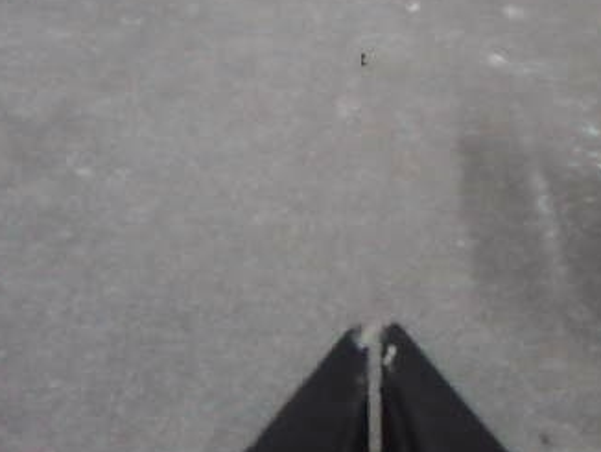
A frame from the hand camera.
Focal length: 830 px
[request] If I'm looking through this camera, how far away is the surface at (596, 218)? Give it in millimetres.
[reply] roughly 343 millimetres
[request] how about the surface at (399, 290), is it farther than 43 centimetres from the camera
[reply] no
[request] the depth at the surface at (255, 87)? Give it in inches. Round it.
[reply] roughly 17 inches
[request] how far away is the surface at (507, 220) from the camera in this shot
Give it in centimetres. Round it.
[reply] roughly 34 centimetres
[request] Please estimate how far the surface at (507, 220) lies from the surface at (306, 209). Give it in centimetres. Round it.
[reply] roughly 8 centimetres
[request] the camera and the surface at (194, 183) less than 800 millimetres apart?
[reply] yes
